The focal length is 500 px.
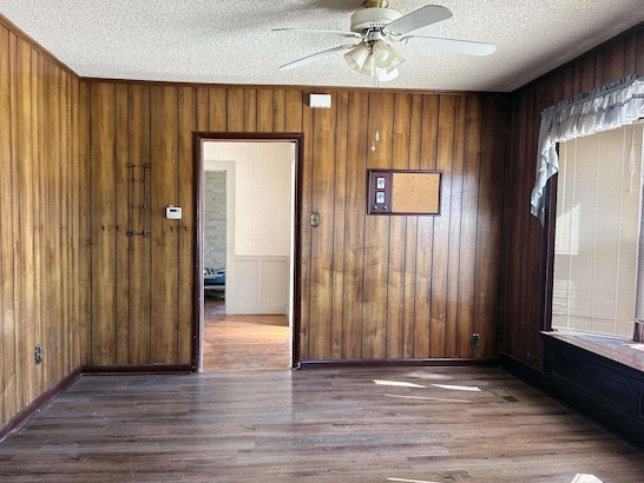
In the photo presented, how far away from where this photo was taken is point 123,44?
11.3 ft

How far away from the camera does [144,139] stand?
435 centimetres

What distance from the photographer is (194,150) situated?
4.41m

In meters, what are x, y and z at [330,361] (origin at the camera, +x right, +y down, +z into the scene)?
(0.08, 1.11, 4.58)

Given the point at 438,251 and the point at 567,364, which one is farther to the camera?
the point at 438,251

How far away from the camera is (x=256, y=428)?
3197mm

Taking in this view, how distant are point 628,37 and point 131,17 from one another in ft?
10.0

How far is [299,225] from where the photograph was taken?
14.8 ft

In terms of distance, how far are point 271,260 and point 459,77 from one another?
13.5 ft

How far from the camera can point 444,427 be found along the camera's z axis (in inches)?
129

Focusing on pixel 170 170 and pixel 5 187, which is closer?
pixel 5 187

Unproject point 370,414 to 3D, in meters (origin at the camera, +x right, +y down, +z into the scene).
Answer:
(0.35, 1.22, 3.48)

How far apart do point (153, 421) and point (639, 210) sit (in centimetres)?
354

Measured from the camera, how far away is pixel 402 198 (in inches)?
181

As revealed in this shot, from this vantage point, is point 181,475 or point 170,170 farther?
point 170,170

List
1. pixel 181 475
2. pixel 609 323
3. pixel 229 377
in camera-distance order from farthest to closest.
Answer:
1. pixel 229 377
2. pixel 609 323
3. pixel 181 475

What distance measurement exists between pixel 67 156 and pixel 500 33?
3343 mm

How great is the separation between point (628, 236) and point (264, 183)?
5039 millimetres

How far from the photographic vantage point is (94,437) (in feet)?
9.89

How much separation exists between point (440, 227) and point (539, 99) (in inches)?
53.2

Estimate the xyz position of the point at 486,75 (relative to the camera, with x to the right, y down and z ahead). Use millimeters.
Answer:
(1346, -1354, 4113)

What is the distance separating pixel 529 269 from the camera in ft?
13.9

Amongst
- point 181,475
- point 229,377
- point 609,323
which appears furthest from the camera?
point 229,377
